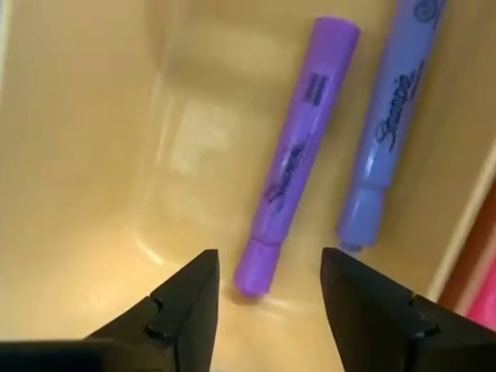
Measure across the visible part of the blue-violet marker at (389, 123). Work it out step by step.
True size ≈ 1.6 cm
Edge pixels: (366, 117), (406, 128)
Size in pixels = √((406 − 366)² + (128 − 117)²) = 41 px
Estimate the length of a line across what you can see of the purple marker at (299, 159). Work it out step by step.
True size ≈ 1.7 cm
Edge pixels: (275, 152), (313, 164)
Size in pixels = √((313 − 275)² + (164 − 152)²) = 40 px
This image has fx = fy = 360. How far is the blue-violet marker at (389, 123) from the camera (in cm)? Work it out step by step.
Depth = focal length × true size / size in pixels = 360 × 1.6 / 41 = 14.0 cm
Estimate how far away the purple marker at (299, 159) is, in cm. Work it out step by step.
Depth = focal length × true size / size in pixels = 360 × 1.7 / 40 = 15.3 cm
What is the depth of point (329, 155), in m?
0.160
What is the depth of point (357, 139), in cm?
15.7
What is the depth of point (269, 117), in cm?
16.1
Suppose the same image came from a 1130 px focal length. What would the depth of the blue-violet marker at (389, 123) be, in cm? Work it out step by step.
Depth = focal length × true size / size in pixels = 1130 × 1.6 / 41 = 44.1 cm
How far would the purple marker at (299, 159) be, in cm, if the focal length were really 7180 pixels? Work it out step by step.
Depth = focal length × true size / size in pixels = 7180 × 1.7 / 40 = 305.1 cm
